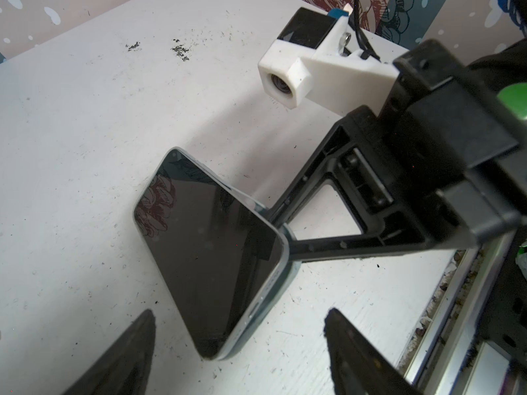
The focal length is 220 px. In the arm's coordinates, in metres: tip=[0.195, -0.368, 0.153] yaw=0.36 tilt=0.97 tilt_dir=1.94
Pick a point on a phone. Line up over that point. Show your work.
Phone: pixel (238, 261)
Going straight down, the gripper lands at: (237, 321)
Gap right in the picture ≈ 0.001 m
Gap up in the picture ≈ 0.028 m
Picture right, in the arm's axes = (cos(yaw), sin(yaw)) = (cos(0.36), sin(0.36)) = (0.936, 0.352)
Picture up, in the arm's axes = (-sin(yaw), cos(yaw)) = (-0.352, 0.936)
Move = gap right × picture right + gap up × picture up = 0.001 × (0.936, 0.352) + 0.028 × (-0.352, 0.936) = (-0.009, 0.027) m
Goal = tip + move = (0.195, -0.368) + (-0.009, 0.027) = (0.186, -0.341) m
Distance to move = √((-0.009)² + 0.027²) = 0.028 m
Lined up already (within 0.02 m)? 0.028 ≥ 0.02, so no
